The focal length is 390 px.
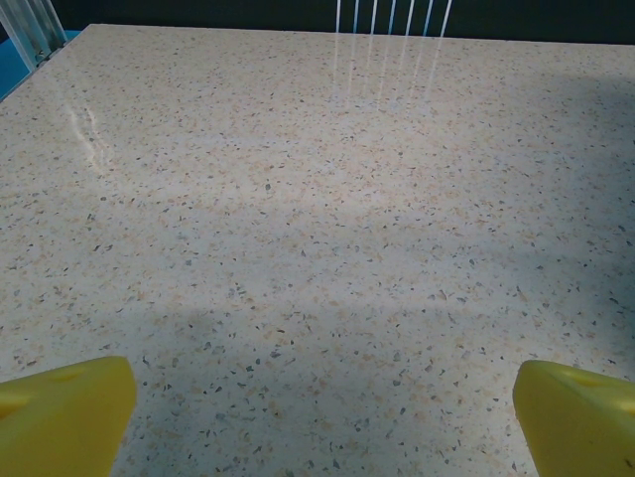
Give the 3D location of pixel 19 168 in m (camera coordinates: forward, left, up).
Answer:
(0.246, 0.192, 0.045)

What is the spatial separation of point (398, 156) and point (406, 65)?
140mm

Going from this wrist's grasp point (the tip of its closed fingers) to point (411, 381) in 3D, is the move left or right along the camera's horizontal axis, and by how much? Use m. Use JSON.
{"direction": "right", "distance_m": 0.038}

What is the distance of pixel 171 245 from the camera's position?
0.207 meters

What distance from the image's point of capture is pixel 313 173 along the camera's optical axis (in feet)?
0.817

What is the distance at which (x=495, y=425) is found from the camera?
151 mm

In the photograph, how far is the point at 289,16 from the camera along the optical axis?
0.399 metres

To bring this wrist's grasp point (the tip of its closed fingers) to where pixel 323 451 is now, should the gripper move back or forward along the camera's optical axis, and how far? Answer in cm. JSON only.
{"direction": "forward", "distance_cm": 5.0}

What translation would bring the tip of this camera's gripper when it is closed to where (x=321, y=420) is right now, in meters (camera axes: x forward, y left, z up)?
(0.057, -0.001, -0.037)

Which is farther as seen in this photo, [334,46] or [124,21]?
[124,21]

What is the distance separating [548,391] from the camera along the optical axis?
81 mm

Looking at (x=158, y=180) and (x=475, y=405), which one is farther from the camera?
(x=158, y=180)

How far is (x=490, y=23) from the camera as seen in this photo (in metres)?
0.392

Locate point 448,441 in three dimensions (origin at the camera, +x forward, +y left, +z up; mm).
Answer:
(146, -50, -78)

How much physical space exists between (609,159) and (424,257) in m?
0.173

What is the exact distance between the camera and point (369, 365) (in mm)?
166

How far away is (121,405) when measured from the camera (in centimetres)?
9.0

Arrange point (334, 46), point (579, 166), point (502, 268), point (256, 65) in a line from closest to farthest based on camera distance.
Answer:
point (502, 268), point (579, 166), point (256, 65), point (334, 46)

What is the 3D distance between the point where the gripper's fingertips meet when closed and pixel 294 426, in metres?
0.069

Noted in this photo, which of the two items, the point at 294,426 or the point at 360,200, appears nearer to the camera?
the point at 294,426

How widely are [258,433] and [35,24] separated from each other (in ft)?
1.553

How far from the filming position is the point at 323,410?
15.3 cm

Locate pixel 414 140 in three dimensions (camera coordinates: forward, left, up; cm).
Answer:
(27.5, -6.9, 6.9)

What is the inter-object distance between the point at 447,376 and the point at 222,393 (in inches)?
3.72

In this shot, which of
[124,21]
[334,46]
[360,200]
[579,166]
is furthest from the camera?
[124,21]

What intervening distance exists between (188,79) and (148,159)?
0.359 ft

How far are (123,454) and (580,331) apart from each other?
0.202 metres
